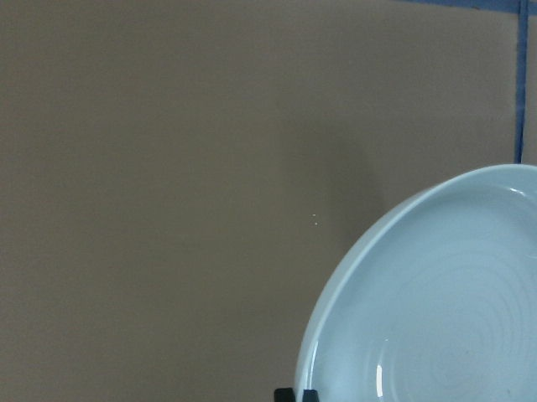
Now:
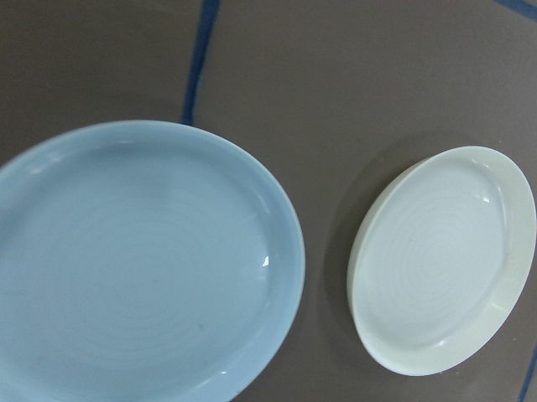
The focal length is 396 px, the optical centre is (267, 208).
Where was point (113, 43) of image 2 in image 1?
[480, 150]
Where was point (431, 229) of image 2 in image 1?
out of view
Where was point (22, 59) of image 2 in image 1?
[439, 177]
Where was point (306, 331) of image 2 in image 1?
out of view
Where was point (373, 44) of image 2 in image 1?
out of view
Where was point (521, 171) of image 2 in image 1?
out of view
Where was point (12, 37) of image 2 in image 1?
[433, 165]
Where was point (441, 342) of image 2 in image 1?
out of view
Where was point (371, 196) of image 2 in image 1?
out of view
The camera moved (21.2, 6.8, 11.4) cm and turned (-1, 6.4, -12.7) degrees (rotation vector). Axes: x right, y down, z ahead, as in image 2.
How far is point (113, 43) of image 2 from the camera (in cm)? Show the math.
Match in image 1: (480, 150)
Lens distortion: small
Without the rotation = (480, 150) rotated by (1, -6.4, 12.7) degrees = (434, 187)
Parallax in x = 434 - 113 = 321 px
Pixels from centre = 434 - 267 = 167 px
Depth = (focal length · move right - pixels from centre · move ahead) / parallax = (396 · 21.2 - 167 · 11.4) / 321 = (8395.2 - 1903.8) / 321 = 6491.4 / 321 = 20.2 cm
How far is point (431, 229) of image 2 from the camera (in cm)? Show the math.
Match in image 1: out of view, so can't triangulate
Estimated depth ≈ 30.8 cm
